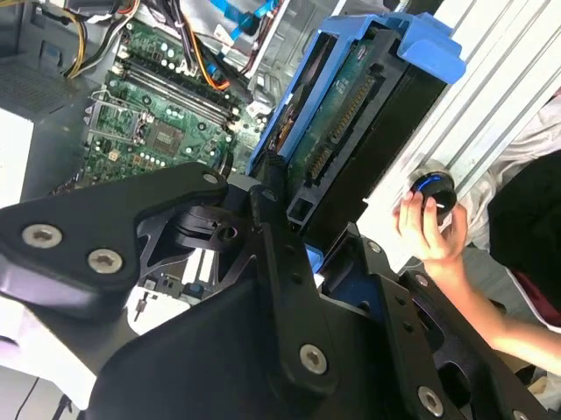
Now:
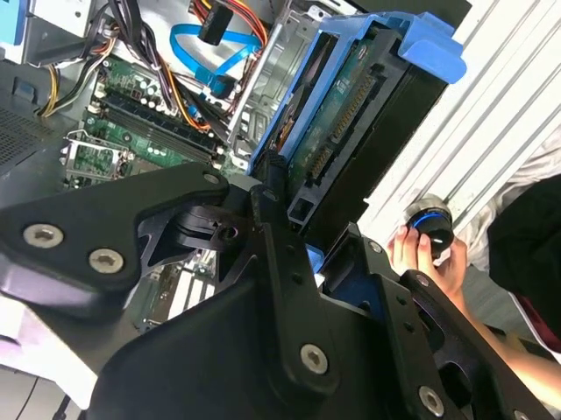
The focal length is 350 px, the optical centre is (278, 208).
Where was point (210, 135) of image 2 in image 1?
[226, 96]
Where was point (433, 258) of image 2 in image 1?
[437, 222]
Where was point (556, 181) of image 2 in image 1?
[554, 157]
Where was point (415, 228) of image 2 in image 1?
[420, 191]
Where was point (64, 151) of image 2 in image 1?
[88, 111]
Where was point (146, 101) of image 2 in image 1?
[167, 63]
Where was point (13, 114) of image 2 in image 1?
[42, 73]
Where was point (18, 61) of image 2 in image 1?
[61, 4]
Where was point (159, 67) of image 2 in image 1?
[182, 25]
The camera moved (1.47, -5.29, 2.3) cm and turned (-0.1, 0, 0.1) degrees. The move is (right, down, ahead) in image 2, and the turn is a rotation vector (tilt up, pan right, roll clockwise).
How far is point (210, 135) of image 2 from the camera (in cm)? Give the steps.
Same point in image 1: (226, 96)
Lens distortion: small
Corrected for the turn = (226, 96) rotated by (0.1, 0, -0.1) degrees = (226, 95)
Shift in y = 95 - 135 = -40 px
Pixels from centre = 95 - 208 = -113 px
Depth = (focal length × move down - pixels from centre × move ahead) / shift = (350 × (-5.29) - (-113) × 2.3) / (-40) = (-1851.5 - (-259.9)) / (-40) = -1591.6 / (-40) = 39.8 cm
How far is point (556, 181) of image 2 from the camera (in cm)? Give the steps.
Same point in image 1: (554, 157)
Lens distortion: small
Corrected for the turn = (554, 157) rotated by (0.1, 0, -0.1) degrees = (554, 156)
Shift in y = 156 - 181 = -25 px
Pixels from centre = 156 - 208 = -52 px
Depth = (focal length × move down - pixels from centre × move ahead) / shift = (350 × (-5.29) - (-52) × 2.3) / (-25) = (-1851.5 - (-119.6)) / (-25) = -1731.9 / (-25) = 69.3 cm
